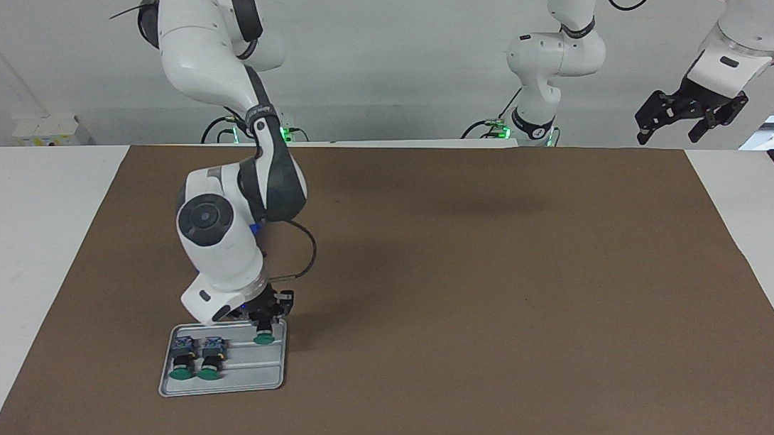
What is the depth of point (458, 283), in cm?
99.1
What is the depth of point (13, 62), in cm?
164.9
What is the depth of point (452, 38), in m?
1.652
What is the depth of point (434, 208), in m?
1.116
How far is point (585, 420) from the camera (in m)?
0.823
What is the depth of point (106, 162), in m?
1.185
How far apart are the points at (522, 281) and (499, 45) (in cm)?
107.2
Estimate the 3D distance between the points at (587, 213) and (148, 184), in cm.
114.1
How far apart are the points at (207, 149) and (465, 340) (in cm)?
86.9
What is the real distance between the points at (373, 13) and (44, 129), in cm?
147.4
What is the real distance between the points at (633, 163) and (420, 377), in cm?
86.1
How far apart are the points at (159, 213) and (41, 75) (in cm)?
113.3
